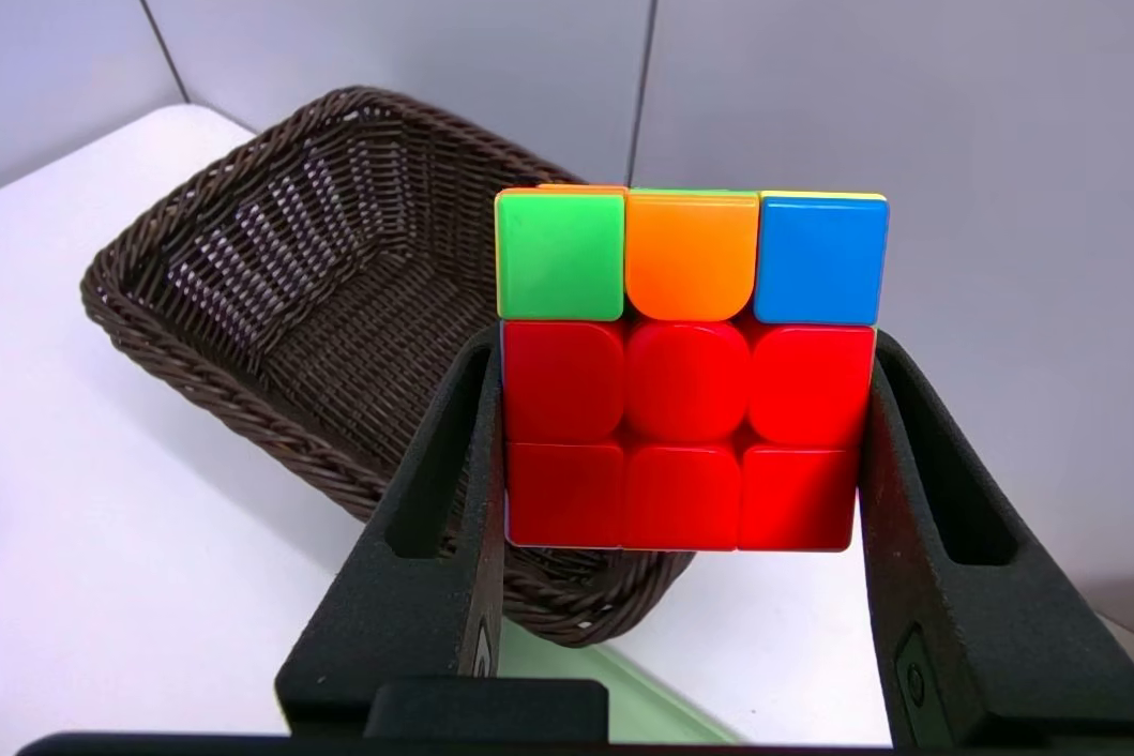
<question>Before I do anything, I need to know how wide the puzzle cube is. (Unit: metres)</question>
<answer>approximately 0.060 metres</answer>
